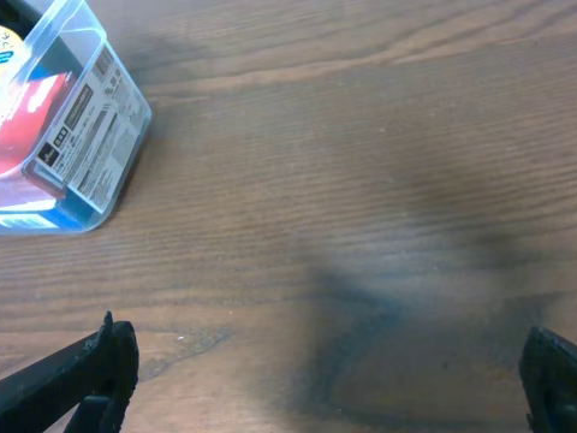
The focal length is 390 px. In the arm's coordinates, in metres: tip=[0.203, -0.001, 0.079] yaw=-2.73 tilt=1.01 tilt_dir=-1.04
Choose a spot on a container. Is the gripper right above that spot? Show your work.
Container: pixel (47, 125)
Where the gripper would land: (366, 404)
Offset right in the image: about -0.154 m
Offset up in the image: about 0.126 m
Image right, in the arm's axes = (cos(yaw), sin(yaw)) = (cos(-2.73), sin(-2.73)) = (-0.916, -0.400)
Image up, in the arm's axes = (-sin(yaw), cos(yaw)) = (0.400, -0.916)
Move = offset right * image right + offset up * image up = -0.154 * (-0.916, -0.400) + 0.126 * (0.400, -0.916) = (0.191, -0.054) m
Goal = tip + move = (0.203, -0.001) + (0.191, -0.054) = (0.394, -0.055) m
Length of the move = sqrt(0.191^2 + (-0.054)^2) = 0.198 m
Lined up (within 0.02 m)? 0.198 >= 0.02, so no
